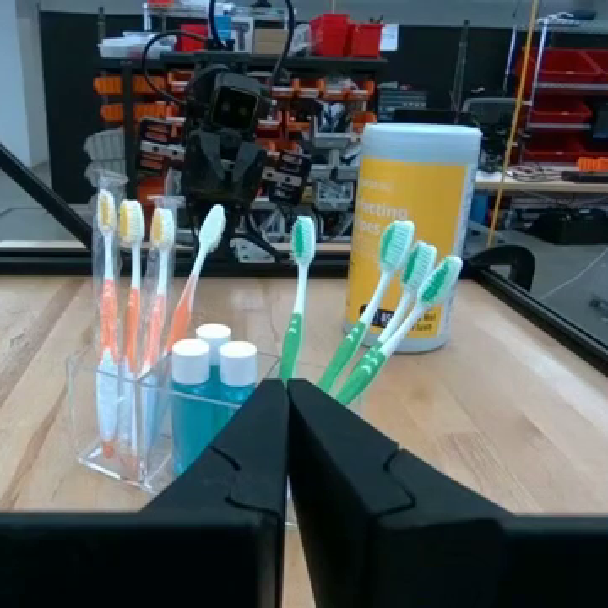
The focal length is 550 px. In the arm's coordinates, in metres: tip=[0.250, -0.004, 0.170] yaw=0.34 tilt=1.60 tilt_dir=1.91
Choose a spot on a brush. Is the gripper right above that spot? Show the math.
Brush: at (394, 244)
Spot straight below the gripper: below the picture
Error right in the picture ≈ 0.085 m
Error up in the picture ≈ 0.214 m
Picture right, in the arm's axes = (cos(yaw), sin(yaw)) = (cos(0.34), sin(0.34)) = (0.943, 0.333)
Picture up, in the arm's axes = (-sin(yaw), cos(yaw)) = (-0.333, 0.943)
Move = error right * picture right + error up * picture up = 0.085 * (0.943, 0.333) + 0.214 * (-0.333, 0.943) = (0.009, 0.230) m
Goal = tip + move = (0.250, -0.004) + (0.009, 0.230) = (0.259, 0.226) m
Distance to move = sqrt(0.009^2 + 0.230^2) = 0.230 m
Lined up (within 0.02 m)? 0.230 >= 0.02, so no
